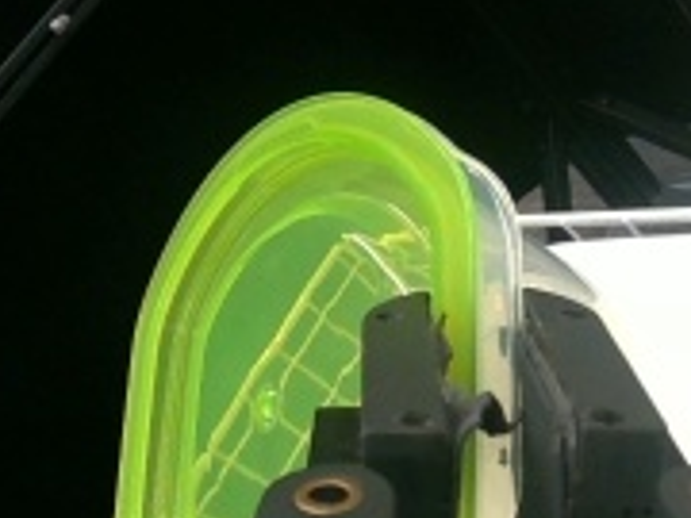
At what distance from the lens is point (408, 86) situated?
143.6cm

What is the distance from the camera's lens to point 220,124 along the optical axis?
49.33 inches

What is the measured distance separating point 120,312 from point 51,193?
0.183 m

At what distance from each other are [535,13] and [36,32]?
864mm

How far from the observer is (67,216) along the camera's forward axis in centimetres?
114.1

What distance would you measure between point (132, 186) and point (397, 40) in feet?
1.707

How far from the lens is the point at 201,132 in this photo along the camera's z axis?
1.239 metres

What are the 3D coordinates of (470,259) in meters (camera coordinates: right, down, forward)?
(0.018, 0.000, 0.118)

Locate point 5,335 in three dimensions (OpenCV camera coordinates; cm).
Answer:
(-43.7, 10.1, 110.2)

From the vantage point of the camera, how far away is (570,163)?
1.587 m

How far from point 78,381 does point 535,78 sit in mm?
954

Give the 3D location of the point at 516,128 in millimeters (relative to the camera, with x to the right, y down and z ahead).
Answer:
(324, -244, 1571)

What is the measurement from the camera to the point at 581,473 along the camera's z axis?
0.247 feet

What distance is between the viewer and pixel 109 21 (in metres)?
1.164

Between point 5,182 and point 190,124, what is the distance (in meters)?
0.265

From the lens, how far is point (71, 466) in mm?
1147

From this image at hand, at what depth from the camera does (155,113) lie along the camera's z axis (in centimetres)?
120.2

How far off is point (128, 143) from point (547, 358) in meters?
1.150
